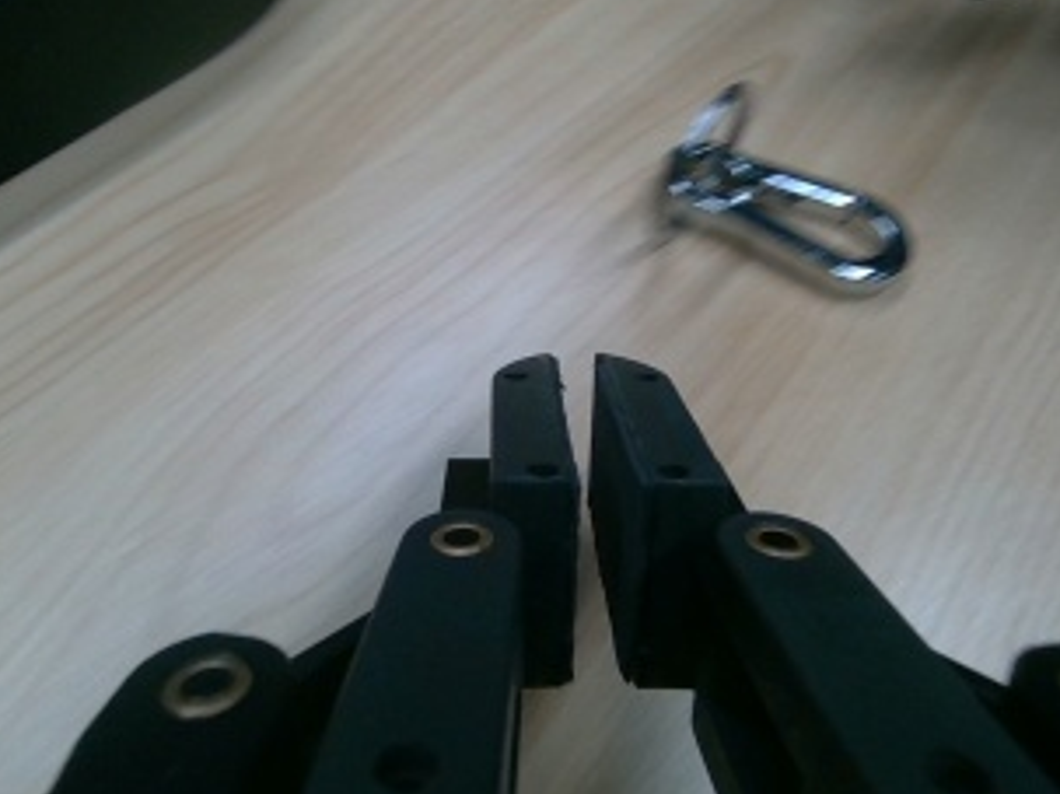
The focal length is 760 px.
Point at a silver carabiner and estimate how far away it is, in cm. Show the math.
Pixel: (732, 194)
Endpoints: (685, 136), (869, 292)
Size in pixels = sqrt((869 - 685)**2 + (292 - 136)**2) = 241 px
Actual size ~ 5.0 cm
Depth = focal length * actual size / size in pixels = 760 * 5.0 / 241 = 15.8 cm
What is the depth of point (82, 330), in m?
0.128
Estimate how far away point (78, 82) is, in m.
0.145
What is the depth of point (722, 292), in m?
0.139
